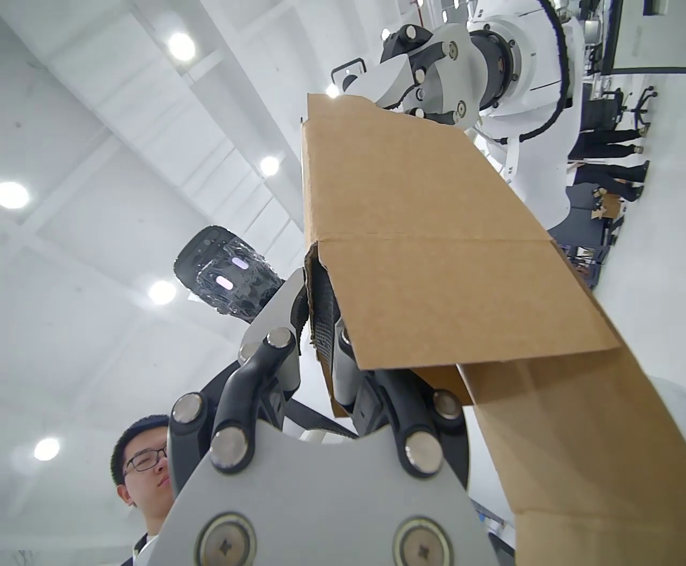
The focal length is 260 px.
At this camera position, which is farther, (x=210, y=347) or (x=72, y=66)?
(x=210, y=347)

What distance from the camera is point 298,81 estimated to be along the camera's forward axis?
12.568ft

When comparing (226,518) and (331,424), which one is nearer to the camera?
(226,518)

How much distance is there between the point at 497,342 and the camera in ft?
0.23

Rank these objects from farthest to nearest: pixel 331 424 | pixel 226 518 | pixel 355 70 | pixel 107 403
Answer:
pixel 107 403 → pixel 331 424 → pixel 355 70 → pixel 226 518

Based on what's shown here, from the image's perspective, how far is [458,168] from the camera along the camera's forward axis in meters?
0.11

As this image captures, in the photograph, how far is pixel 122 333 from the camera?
286.1 centimetres

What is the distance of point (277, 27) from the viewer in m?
3.46

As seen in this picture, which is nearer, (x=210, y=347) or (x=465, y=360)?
(x=465, y=360)

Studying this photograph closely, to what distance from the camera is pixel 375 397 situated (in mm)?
75

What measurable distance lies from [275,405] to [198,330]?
3.78m

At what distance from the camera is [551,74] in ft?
0.68

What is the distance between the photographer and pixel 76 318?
2579mm

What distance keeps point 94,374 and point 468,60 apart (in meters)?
4.00

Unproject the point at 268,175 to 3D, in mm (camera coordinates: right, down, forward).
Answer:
(-963, -1530, 3802)

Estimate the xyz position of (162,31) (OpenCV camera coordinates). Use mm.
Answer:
(-2057, -3018, 2859)

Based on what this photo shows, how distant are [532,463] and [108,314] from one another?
12.041ft

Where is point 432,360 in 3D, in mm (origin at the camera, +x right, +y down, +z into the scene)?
(26, 21, 66)

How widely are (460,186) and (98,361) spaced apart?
12.773 feet

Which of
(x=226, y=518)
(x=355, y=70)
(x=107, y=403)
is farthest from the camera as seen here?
(x=107, y=403)

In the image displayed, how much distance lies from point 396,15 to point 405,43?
264.35 inches

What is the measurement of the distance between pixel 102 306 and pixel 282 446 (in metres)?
3.61

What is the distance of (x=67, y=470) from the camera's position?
2808 millimetres
